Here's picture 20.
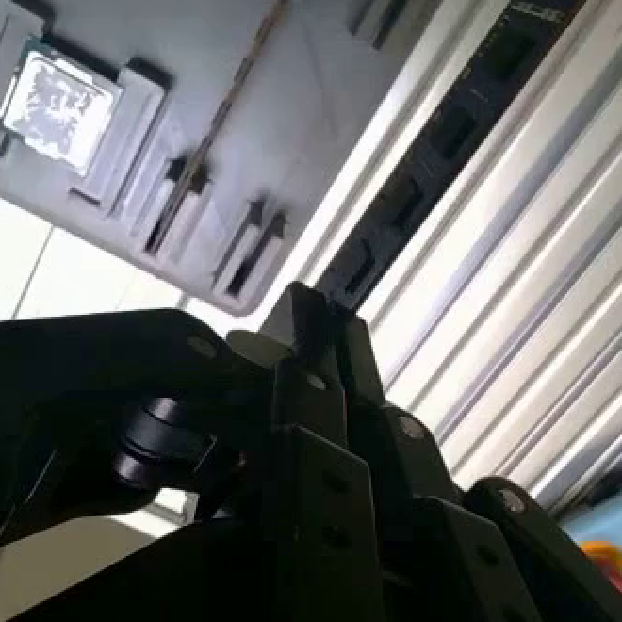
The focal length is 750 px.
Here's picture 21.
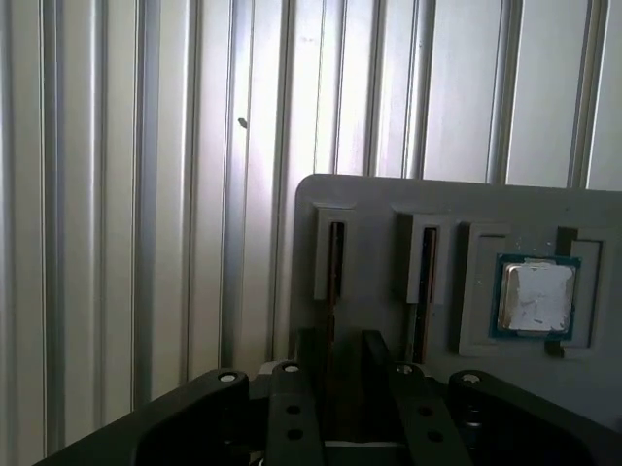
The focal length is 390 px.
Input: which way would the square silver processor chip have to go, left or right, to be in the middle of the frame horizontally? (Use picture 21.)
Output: Left
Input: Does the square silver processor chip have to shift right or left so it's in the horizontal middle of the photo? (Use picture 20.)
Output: Right
